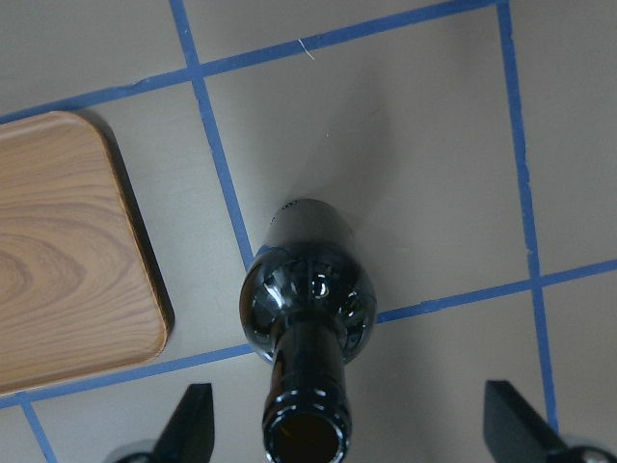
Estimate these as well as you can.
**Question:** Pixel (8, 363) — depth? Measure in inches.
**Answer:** 15.9 inches

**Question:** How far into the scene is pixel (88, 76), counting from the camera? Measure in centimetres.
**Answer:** 34.4 centimetres

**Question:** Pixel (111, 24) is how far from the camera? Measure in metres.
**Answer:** 0.335 metres

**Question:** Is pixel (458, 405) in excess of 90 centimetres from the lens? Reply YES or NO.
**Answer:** NO

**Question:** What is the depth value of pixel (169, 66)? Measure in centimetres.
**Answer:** 34.3 centimetres

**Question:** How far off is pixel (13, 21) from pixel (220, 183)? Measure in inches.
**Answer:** 7.6 inches

